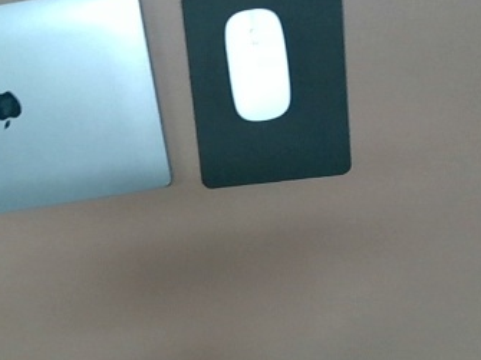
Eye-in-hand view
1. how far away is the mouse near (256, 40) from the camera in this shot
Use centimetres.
57.1cm
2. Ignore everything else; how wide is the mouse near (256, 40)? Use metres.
0.059m
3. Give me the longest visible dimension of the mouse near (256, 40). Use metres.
0.116m
